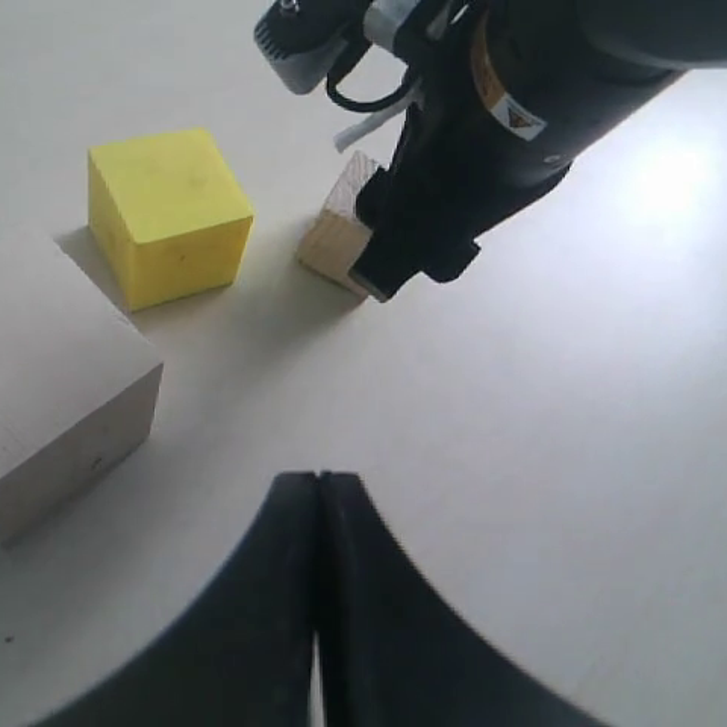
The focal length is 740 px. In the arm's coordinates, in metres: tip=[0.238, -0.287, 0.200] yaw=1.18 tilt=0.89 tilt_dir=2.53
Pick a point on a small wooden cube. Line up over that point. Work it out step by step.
Small wooden cube: pixel (5, 364)
Going straight down, the gripper lands at: (176, 660)
Offset right in the picture ~ -0.077 m
Offset up in the picture ~ 0.089 m
Picture right, in the arm's axes = (cos(yaw), sin(yaw)) = (cos(1.18), sin(1.18)) = (0.381, 0.925)
Picture up, in the arm's axes = (-sin(yaw), cos(yaw)) = (-0.925, 0.381)
Move = offset right * picture right + offset up * picture up = -0.077 * (0.381, 0.925) + 0.089 * (-0.925, 0.381) = (-0.112, -0.037) m
Goal = tip + move = (0.238, -0.287) + (-0.112, -0.037) = (0.126, -0.324) m
Distance to move = sqrt((-0.112)**2 + (-0.037)**2) = 0.118 m
Lined up to begin with (within 0.02 m)? 0.118 >= 0.02, so no
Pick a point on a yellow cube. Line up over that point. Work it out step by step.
Yellow cube: pixel (170, 205)
Going straight down, the gripper lands at: (176, 660)
Offset right in the picture ~ -0.026 m
Offset up in the picture ~ 0.189 m
Picture right, in the arm's axes = (cos(yaw), sin(yaw)) = (cos(1.18), sin(1.18)) = (0.381, 0.925)
Picture up, in the arm's axes = (-sin(yaw), cos(yaw)) = (-0.925, 0.381)
Move = offset right * picture right + offset up * picture up = -0.026 * (0.381, 0.925) + 0.189 * (-0.925, 0.381) = (-0.185, 0.048) m
Goal = tip + move = (0.238, -0.287) + (-0.185, 0.048) = (0.053, -0.239) m
Distance to move = sqrt((-0.185)**2 + 0.048**2) = 0.191 m
Lined up to begin with (within 0.02 m)? 0.191 >= 0.02, so no
